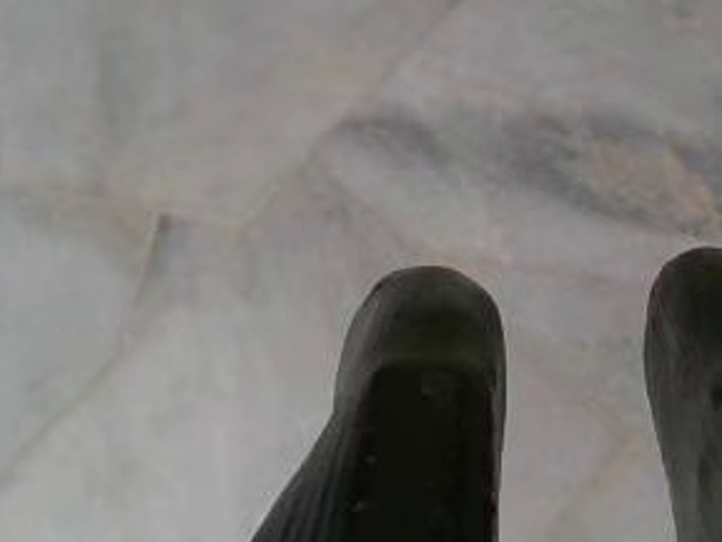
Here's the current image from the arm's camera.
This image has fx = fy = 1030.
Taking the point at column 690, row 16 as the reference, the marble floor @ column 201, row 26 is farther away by 11.0 cm.
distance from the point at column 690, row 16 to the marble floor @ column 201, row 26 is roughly 38.3 cm
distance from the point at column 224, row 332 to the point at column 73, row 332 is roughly 11.9 cm
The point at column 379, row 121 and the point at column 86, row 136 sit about 23.8 cm from each other.
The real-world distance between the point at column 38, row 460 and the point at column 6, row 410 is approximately 4.8 cm.
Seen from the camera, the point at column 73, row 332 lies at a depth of 79.7 cm.
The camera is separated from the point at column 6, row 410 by 79.9 cm.
